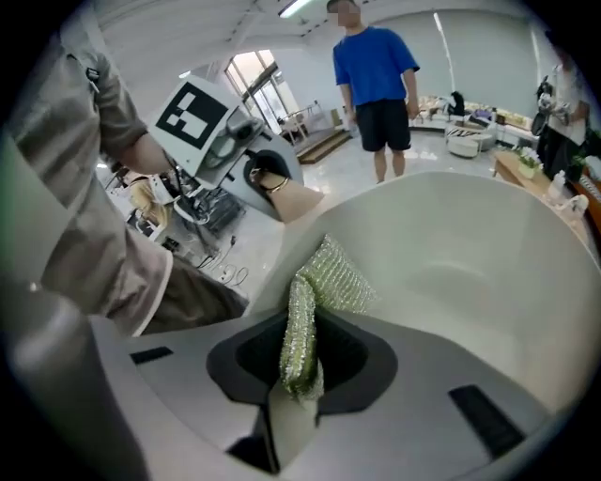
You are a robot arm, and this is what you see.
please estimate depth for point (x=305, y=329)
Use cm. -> 7.8
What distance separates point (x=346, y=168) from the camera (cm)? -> 202.9
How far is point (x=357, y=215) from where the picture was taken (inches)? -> 5.1
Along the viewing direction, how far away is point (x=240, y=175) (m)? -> 0.154
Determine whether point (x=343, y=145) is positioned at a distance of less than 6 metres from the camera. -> Yes
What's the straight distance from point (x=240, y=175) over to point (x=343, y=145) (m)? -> 3.424
